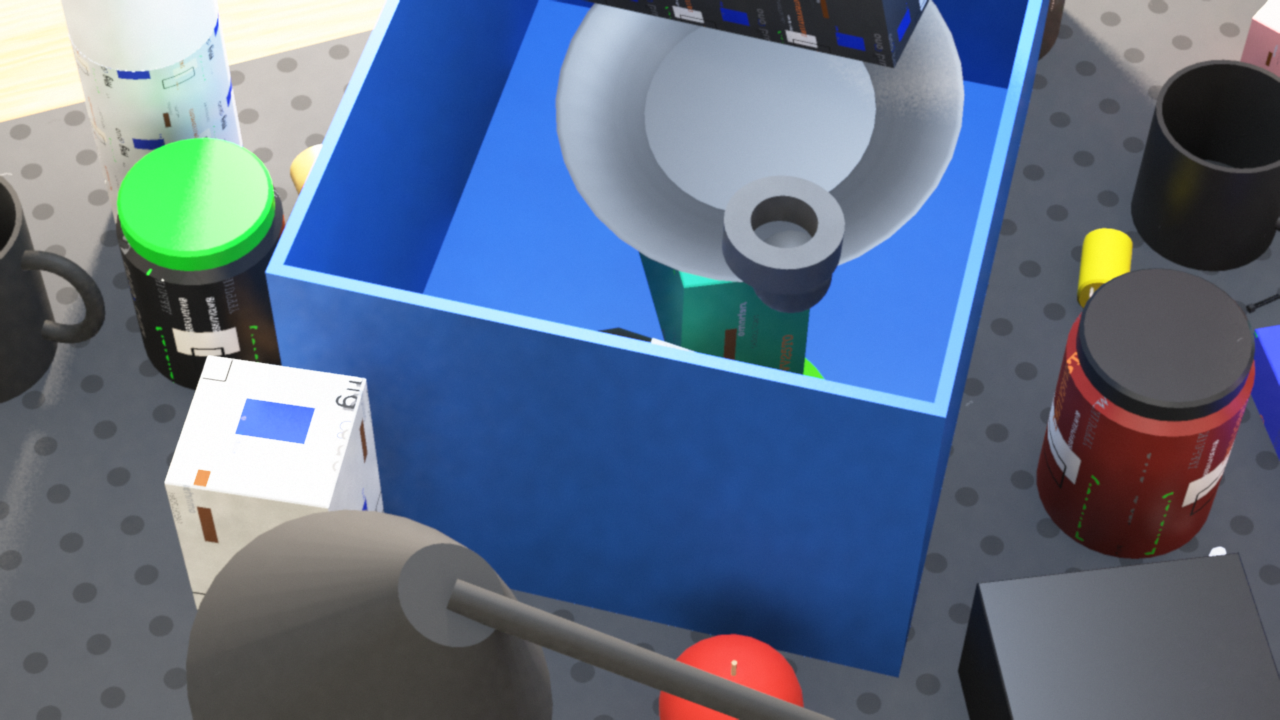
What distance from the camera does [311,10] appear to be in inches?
100.21

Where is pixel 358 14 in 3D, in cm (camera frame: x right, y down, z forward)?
(-28.1, -34.5, 254.3)

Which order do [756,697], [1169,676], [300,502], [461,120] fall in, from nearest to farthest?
[756,697] < [300,502] < [1169,676] < [461,120]

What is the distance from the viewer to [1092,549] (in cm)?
127.6

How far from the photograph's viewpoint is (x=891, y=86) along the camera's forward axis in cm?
129.3

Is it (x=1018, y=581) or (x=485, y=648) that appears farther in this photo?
(x=1018, y=581)

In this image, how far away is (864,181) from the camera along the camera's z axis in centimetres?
127.3

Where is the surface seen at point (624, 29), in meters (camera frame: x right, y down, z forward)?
(-0.008, -0.171, 1.316)

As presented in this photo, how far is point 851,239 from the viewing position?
1.252m

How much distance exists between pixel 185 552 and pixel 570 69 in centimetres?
34.5

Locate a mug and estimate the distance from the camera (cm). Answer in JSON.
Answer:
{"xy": [31, 302], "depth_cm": 130.4}

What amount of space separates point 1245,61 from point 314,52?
53.3 cm

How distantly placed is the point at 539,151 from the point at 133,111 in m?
0.245

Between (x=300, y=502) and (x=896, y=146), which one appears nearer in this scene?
(x=300, y=502)

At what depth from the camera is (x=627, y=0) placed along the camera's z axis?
129.9cm

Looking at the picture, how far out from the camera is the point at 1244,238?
4.500 feet

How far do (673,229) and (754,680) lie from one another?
23.7 cm

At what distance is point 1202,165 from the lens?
4.360 ft
